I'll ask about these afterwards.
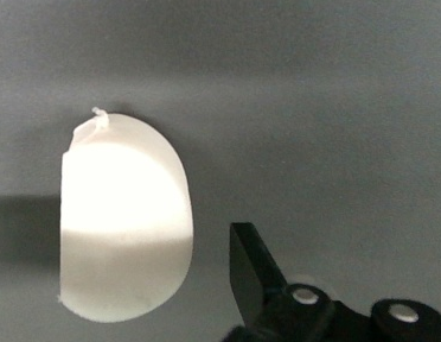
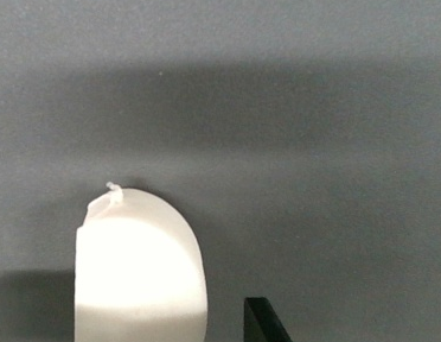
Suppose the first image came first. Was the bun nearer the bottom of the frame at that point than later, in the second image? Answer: no
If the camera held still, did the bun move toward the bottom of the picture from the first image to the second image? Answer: yes
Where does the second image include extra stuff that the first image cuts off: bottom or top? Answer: top
